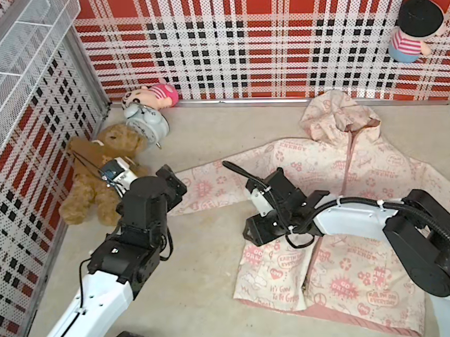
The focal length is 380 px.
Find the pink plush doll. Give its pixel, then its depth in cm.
(158, 96), 117.7 cm
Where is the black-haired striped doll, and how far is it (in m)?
(418, 17), 0.942 m
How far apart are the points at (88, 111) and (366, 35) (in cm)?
88.3
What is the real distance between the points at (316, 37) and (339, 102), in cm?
21.7
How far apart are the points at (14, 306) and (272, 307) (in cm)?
57.1
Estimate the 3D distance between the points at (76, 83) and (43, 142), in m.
0.248
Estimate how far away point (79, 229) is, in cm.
92.5
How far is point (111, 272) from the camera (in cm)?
53.7
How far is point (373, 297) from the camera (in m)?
0.837
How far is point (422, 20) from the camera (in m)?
0.940
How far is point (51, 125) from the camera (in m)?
0.998
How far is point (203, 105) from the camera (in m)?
1.300
